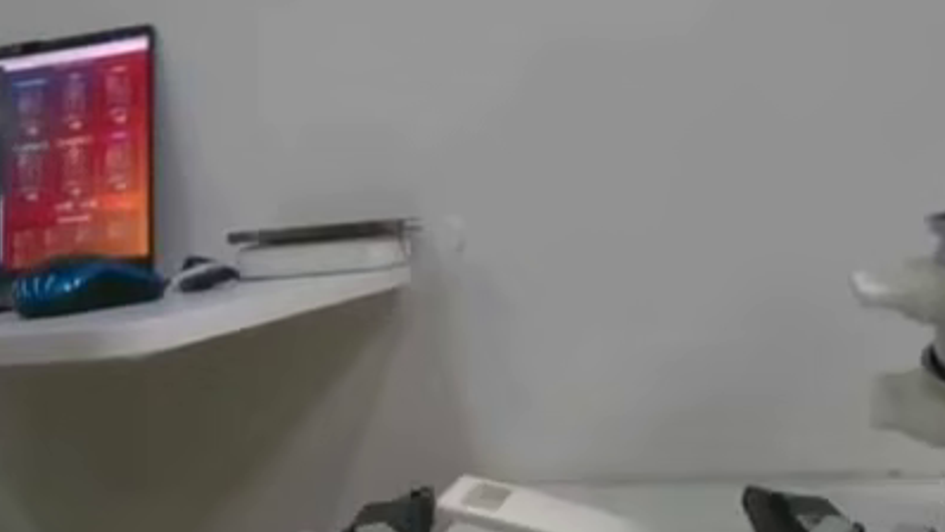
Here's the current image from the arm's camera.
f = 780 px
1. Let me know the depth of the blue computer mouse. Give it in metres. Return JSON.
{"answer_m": 0.505}
